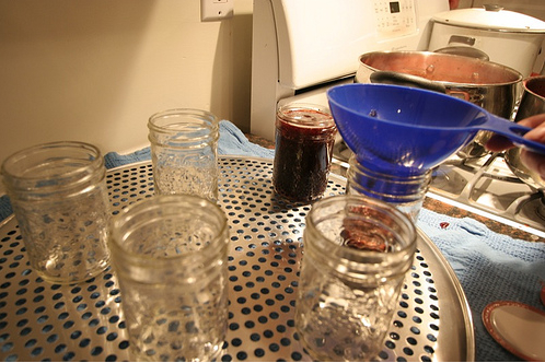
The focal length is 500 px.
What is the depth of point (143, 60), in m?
0.766
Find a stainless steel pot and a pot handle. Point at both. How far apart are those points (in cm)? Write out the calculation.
Stainless steel pot: pixel (448, 80), depth ~ 87.6 cm
Pot handle: pixel (406, 81), depth ~ 62.4 cm
Gap across the image ~ 14.9 cm
Depth gap = 87.6 - 62.4 = 25.2 cm
Total distance = sqrt(gap across the image**2 + depth gap**2) = sqrt(14.9**2 + 25.2**2) = 29.3 cm
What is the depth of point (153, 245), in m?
0.503
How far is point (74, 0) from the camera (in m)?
0.663
